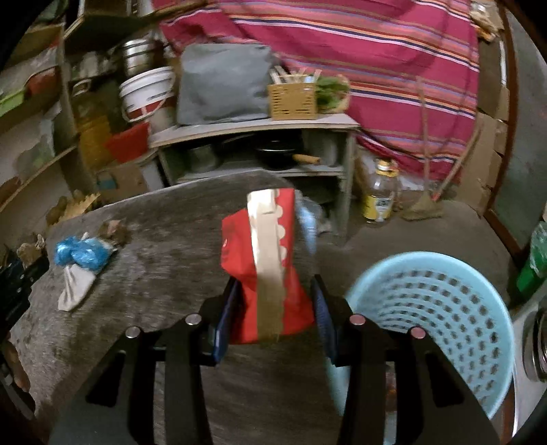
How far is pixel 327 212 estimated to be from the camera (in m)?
1.025

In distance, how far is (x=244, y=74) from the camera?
23.41 inches

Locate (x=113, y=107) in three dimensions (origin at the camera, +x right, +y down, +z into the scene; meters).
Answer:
(-0.864, -0.627, 0.743)

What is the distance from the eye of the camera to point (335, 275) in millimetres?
825

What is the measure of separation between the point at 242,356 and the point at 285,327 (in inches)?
4.14

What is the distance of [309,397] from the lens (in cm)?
12.7

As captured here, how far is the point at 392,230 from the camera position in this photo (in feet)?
3.163

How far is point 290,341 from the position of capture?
17.0 cm

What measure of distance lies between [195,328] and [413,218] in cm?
124.3

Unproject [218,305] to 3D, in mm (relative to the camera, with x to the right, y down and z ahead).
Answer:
(-25, 36, 87)

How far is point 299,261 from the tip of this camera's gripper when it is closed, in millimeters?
132

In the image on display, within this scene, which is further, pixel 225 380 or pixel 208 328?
pixel 225 380

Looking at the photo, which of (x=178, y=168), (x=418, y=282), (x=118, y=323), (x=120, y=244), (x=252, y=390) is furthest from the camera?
(x=178, y=168)

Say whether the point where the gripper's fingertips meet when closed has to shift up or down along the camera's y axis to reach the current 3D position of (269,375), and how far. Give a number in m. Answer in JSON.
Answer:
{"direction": "down", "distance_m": 0.092}

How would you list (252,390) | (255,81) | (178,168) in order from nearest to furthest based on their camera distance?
(252,390), (255,81), (178,168)

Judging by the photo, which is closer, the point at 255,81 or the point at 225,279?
the point at 225,279

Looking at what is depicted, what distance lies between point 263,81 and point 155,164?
0.529 meters

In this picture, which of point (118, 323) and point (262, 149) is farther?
point (262, 149)

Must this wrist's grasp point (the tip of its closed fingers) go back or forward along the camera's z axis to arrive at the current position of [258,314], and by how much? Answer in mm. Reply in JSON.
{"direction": "back", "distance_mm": 36}

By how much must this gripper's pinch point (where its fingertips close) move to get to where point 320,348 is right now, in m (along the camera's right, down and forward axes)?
(0.040, 0.074, 0.034)

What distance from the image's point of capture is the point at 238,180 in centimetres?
41.5

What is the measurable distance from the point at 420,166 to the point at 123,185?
153.6cm

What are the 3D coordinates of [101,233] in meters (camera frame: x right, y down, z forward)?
(-0.311, 0.015, 0.283)

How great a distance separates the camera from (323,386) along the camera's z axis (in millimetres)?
133

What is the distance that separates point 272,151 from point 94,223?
2.001 feet

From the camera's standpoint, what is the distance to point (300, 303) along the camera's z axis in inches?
3.89

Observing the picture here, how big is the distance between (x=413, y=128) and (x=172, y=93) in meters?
1.275
